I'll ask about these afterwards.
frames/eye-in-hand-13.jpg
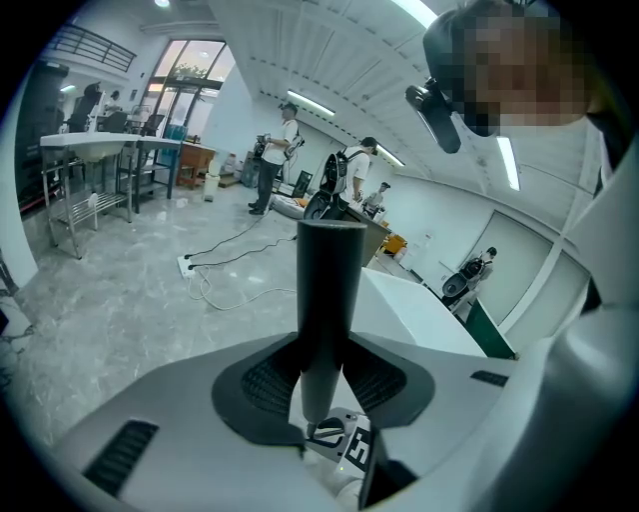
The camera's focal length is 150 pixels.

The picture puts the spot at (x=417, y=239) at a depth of 13 feet.
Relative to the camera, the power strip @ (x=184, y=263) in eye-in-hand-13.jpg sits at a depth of 3 feet.
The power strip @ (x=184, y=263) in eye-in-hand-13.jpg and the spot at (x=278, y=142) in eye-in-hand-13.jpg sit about 6 feet from each other.
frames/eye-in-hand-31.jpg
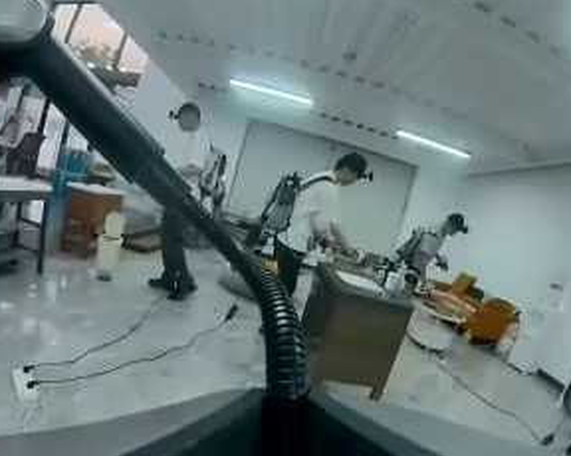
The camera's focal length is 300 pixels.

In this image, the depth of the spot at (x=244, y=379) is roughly 6 feet.
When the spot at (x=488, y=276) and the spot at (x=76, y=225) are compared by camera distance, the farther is the spot at (x=488, y=276).
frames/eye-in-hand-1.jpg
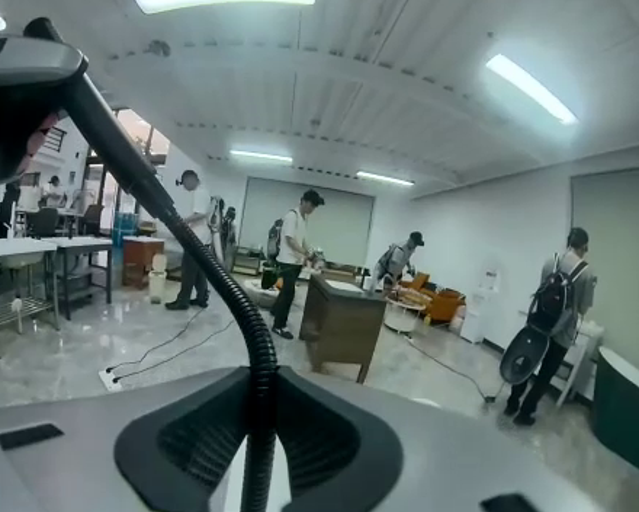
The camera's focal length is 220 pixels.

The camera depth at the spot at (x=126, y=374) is 3 feet.
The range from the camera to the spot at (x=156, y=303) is 8 feet.
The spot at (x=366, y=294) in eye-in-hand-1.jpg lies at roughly 6 feet from the camera.
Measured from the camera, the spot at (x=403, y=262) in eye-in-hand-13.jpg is 13 feet away.
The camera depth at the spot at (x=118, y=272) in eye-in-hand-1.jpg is 10 feet.
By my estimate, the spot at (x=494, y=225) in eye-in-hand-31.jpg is 14 feet from the camera.
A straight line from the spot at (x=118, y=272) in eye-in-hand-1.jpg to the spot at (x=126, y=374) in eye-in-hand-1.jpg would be 10 feet long.
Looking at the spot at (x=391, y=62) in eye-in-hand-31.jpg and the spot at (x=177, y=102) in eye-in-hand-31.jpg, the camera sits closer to the spot at (x=391, y=62) in eye-in-hand-31.jpg.
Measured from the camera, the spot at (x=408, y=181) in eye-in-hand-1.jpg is 14 feet away.
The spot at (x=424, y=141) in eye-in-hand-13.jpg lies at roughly 8 feet from the camera.
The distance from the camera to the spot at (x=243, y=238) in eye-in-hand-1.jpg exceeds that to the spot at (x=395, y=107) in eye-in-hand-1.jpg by 10 feet.
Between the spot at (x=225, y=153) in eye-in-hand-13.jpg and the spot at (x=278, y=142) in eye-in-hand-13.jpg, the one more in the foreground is the spot at (x=278, y=142) in eye-in-hand-13.jpg.
